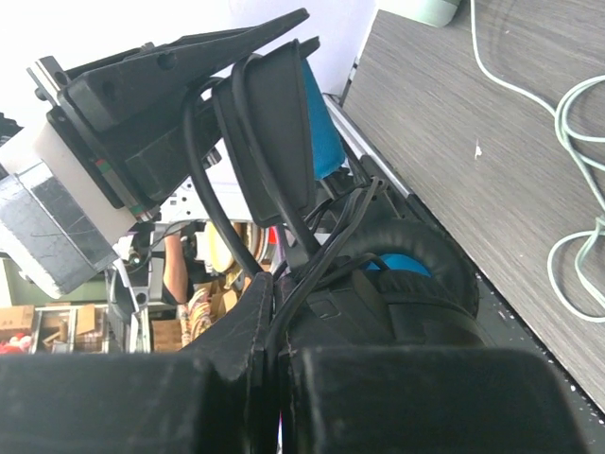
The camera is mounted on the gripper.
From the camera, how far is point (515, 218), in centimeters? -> 44
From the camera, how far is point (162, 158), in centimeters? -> 18
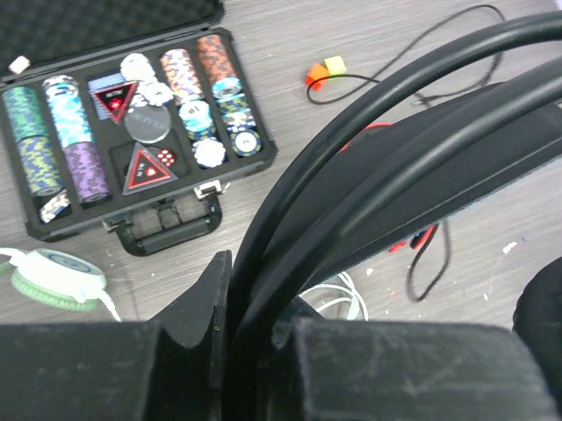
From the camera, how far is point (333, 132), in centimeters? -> 9
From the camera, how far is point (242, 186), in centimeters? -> 55
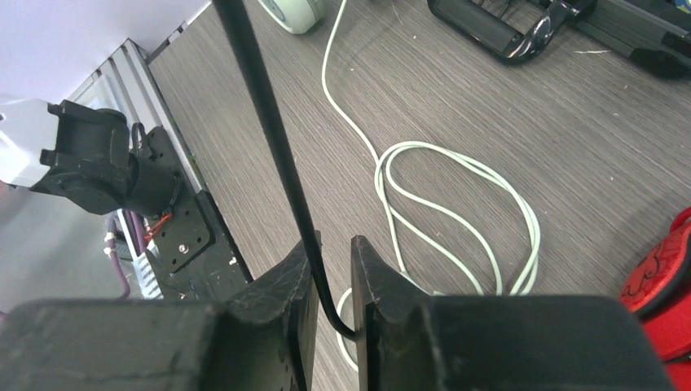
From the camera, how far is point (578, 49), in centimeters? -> 30
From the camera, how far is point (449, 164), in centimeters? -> 32
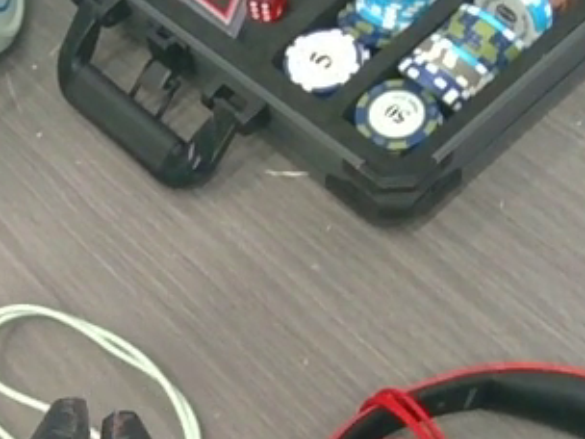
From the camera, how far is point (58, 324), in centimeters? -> 45
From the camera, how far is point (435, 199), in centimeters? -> 46
